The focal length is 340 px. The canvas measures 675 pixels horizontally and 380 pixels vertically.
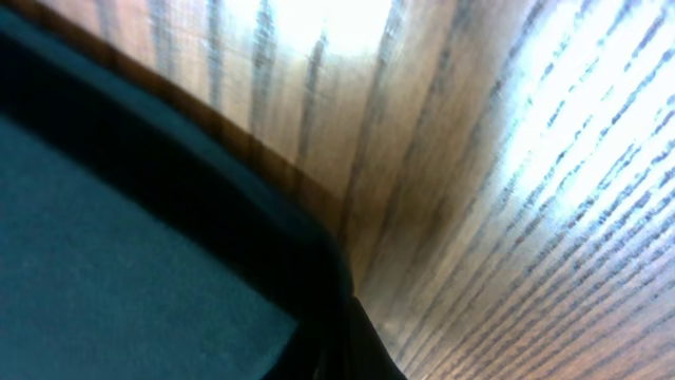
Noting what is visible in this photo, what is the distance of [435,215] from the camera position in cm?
7.6

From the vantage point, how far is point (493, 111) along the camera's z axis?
2.38 inches

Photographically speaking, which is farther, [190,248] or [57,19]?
[190,248]

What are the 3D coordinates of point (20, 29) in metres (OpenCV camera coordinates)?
(-0.061, -0.031, 0.066)

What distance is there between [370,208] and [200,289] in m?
0.053

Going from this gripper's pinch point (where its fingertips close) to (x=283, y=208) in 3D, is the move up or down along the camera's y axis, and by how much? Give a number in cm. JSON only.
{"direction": "up", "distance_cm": 3.0}

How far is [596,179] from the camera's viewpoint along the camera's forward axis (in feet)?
0.211

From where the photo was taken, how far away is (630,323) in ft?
0.273

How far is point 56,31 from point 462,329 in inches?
4.67

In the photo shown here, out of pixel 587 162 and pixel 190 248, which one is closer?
pixel 587 162

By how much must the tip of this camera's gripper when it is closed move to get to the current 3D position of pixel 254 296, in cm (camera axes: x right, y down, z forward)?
(-2.1, -0.6, -0.5)

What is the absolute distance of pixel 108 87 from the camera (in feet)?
0.222

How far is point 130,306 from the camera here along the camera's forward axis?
106mm

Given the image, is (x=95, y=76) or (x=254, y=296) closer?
(x=95, y=76)

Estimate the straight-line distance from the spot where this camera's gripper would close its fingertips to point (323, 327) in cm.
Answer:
2.2

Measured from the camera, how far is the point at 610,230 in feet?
0.228

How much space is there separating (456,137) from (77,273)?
0.113 metres

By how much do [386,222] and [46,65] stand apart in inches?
3.03

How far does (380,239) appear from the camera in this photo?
8.2 centimetres

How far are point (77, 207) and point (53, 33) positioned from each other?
0.135 feet

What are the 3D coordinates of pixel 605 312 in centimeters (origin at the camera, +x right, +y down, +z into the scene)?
(6.6, 3.0, 8.2)

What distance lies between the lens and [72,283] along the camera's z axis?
0.347ft

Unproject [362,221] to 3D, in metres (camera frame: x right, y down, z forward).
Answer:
(0.006, 0.008, 0.080)

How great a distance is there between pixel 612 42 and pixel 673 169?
0.091 ft

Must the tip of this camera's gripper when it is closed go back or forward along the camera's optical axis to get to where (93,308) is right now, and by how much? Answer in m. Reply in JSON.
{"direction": "forward", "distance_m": 0.018}
